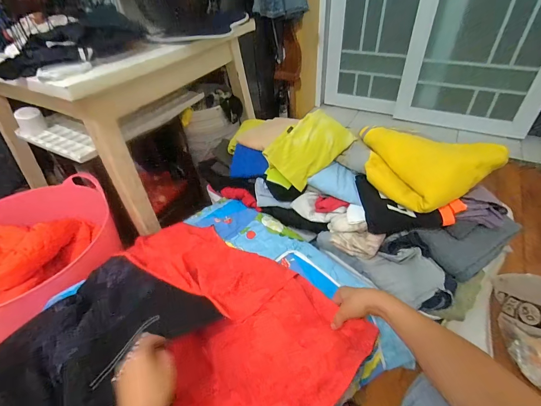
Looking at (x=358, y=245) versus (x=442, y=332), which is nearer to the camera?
(x=442, y=332)

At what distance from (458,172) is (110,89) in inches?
31.70

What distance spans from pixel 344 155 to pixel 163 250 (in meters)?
0.505

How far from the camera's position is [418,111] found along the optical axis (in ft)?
5.527

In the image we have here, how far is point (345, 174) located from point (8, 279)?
0.891 meters

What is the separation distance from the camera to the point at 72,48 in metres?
0.647

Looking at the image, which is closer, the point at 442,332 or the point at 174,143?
the point at 442,332

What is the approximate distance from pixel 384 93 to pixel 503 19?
600 millimetres

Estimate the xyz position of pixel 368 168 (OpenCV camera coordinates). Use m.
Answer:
(0.238, -0.083, 0.697)

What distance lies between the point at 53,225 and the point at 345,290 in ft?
2.682

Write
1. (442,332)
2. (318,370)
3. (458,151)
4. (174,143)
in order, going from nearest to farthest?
(442,332) < (318,370) < (458,151) < (174,143)

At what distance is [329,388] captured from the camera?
0.434 m

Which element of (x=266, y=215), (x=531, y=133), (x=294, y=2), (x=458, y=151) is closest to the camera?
(x=458, y=151)

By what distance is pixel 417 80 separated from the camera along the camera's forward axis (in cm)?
157.8

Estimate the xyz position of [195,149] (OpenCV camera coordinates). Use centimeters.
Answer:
(-28.6, -20.3, 109.7)

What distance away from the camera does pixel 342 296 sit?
1.718ft

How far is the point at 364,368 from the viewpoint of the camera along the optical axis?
0.573 metres

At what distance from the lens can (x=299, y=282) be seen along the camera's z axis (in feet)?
1.962

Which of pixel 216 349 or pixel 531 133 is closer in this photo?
pixel 216 349

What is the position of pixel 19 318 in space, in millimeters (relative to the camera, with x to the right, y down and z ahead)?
(-530, 245, 607)

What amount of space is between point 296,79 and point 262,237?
3.988 ft

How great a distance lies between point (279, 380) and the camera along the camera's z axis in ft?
1.487

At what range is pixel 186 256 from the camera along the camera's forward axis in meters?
0.660
